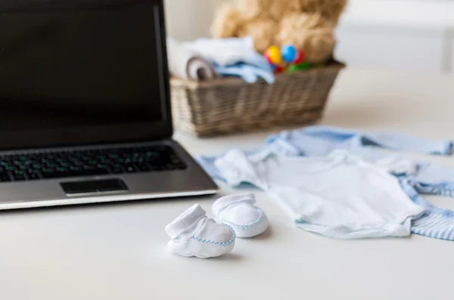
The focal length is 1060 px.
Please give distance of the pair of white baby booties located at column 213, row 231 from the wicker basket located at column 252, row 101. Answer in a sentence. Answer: It's about 0.56 m.
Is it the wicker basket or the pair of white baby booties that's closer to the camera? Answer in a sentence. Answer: The closer one is the pair of white baby booties.
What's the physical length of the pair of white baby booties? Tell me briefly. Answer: Roughly 0.13 m.
